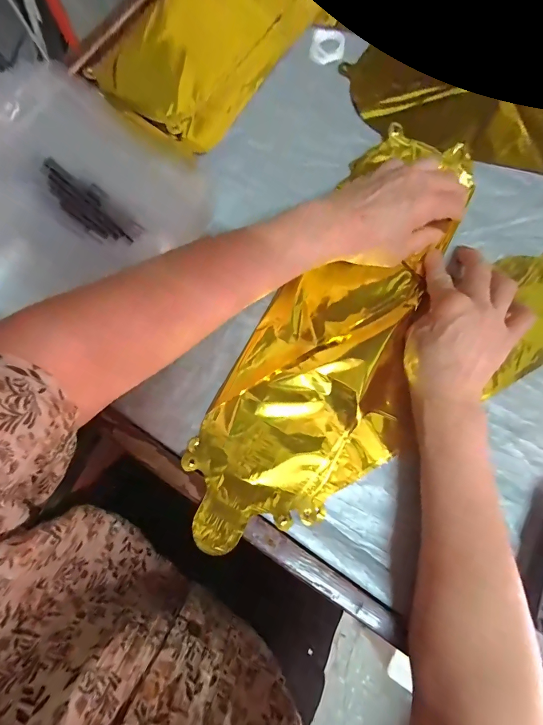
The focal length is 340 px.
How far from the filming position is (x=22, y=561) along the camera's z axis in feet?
0.59

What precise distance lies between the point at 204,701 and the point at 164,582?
11.0 centimetres

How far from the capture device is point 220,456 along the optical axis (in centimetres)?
29.5

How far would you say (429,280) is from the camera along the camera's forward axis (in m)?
0.33

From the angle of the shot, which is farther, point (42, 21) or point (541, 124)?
point (42, 21)

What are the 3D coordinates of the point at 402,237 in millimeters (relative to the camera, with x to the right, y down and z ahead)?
(119, -114, 311)

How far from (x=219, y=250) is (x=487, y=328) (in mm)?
230

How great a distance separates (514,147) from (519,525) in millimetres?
401

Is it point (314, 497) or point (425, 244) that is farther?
point (425, 244)

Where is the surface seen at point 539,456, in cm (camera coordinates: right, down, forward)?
(24.4, 8.5, 31.1)

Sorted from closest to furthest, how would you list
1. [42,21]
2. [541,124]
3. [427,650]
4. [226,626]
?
[427,650]
[226,626]
[541,124]
[42,21]

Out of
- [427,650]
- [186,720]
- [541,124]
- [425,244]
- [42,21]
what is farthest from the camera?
[42,21]

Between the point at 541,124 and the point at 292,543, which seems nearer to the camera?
the point at 292,543

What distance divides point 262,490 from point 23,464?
175 mm

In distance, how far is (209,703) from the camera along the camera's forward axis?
21.9 centimetres

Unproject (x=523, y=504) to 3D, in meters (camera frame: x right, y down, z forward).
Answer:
(0.224, 0.126, 0.305)

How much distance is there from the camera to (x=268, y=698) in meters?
0.25

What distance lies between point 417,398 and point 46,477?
0.28 metres

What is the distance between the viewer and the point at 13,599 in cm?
19.9

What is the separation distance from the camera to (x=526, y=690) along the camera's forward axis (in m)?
0.20

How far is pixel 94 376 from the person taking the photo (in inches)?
9.23

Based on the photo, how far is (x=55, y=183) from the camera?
1.117 ft
